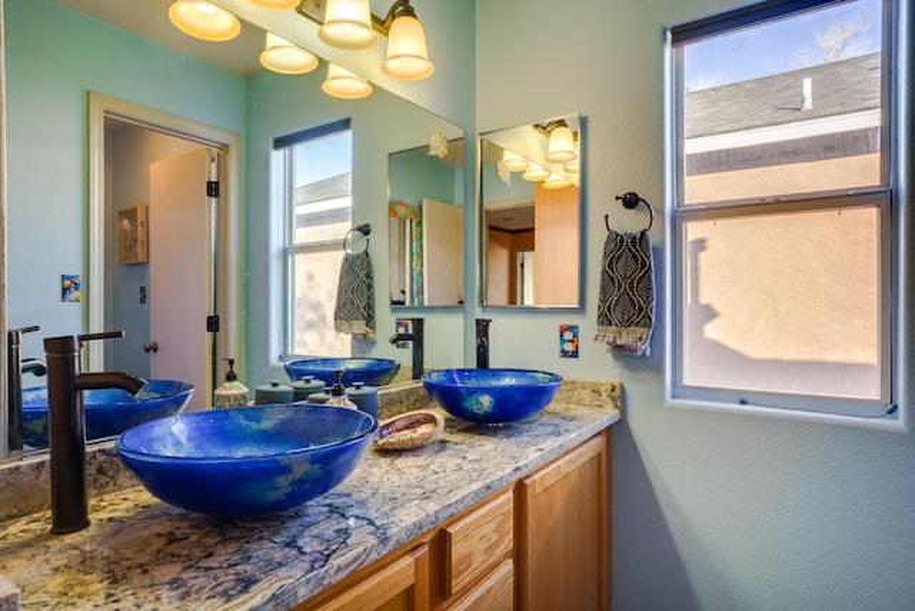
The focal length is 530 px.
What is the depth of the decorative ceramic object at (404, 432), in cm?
141.6
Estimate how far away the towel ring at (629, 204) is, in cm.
188.9
